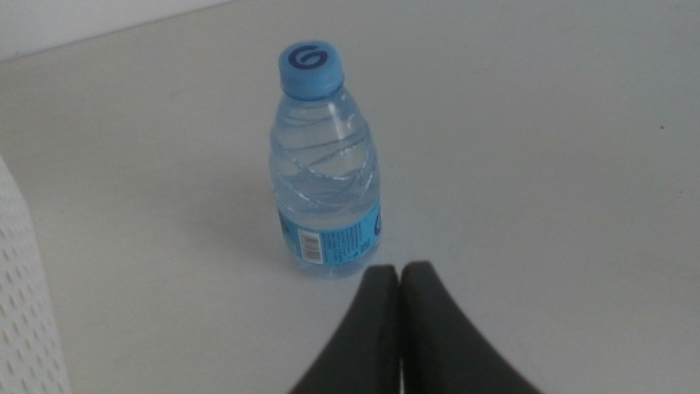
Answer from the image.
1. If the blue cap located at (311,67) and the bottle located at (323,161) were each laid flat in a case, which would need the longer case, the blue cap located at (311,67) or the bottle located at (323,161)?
the bottle
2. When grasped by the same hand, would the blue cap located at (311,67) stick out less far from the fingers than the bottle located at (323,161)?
yes
